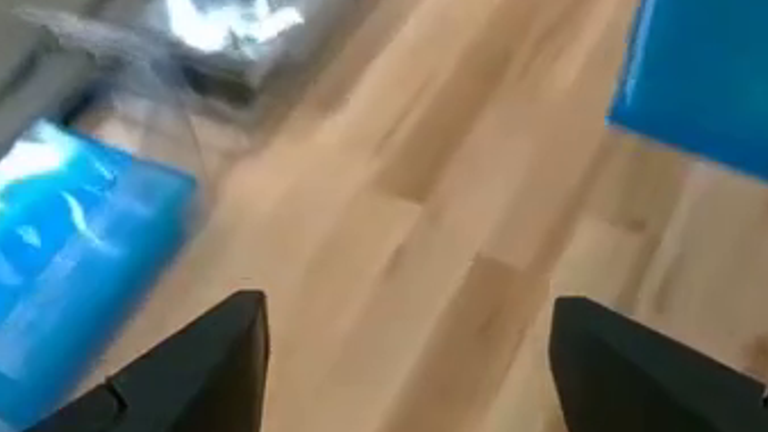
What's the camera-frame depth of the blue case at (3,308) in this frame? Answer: 0.417 meters or so.
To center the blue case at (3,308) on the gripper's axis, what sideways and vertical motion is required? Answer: The gripper should go 0.211 meters to the left and 0.142 meters down.
